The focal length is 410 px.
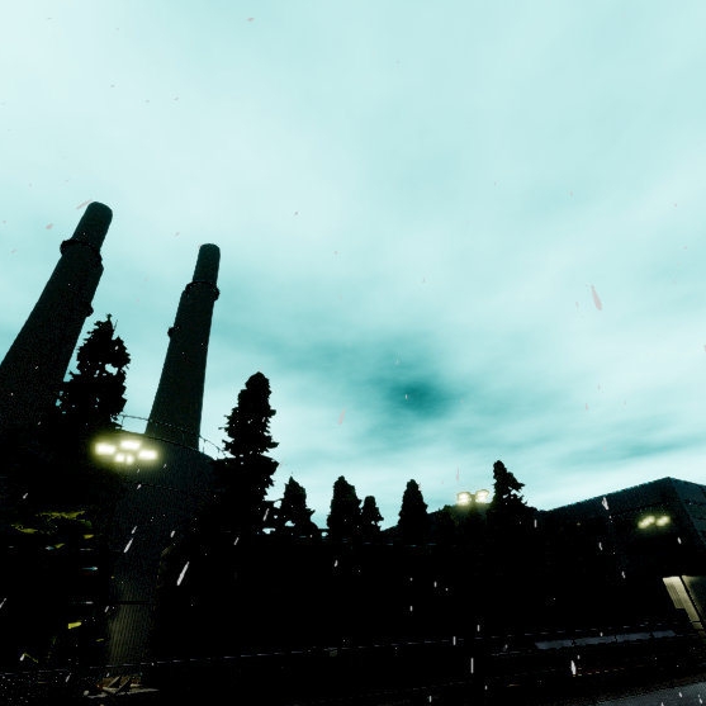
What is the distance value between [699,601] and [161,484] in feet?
158

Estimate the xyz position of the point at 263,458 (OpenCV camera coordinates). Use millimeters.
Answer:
(-5988, 6857, 26230)

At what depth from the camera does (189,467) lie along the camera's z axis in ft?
91.0

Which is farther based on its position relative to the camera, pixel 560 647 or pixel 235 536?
pixel 560 647

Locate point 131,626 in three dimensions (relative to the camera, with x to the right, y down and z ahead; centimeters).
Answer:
(-1187, 1453, 2124)

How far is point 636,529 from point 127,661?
54.5 meters

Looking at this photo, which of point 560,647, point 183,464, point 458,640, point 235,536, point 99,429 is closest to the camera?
point 235,536

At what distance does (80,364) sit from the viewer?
75.7 ft

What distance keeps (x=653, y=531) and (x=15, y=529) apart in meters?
60.1

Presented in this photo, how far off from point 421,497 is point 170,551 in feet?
118

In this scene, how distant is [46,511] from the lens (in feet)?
58.9

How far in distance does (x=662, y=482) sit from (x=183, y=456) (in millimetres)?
52897

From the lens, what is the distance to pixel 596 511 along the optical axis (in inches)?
2161

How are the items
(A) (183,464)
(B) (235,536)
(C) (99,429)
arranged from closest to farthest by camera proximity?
(B) (235,536), (C) (99,429), (A) (183,464)

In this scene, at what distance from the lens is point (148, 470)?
82.8ft

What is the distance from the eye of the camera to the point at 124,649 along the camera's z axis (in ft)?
67.7

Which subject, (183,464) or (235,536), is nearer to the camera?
(235,536)

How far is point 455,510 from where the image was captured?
5352 centimetres

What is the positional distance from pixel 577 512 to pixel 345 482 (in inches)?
1303

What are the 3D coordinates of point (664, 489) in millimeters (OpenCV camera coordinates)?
(35560, 15765, 49217)

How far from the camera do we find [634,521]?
168ft

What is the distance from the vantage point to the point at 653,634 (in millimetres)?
20239
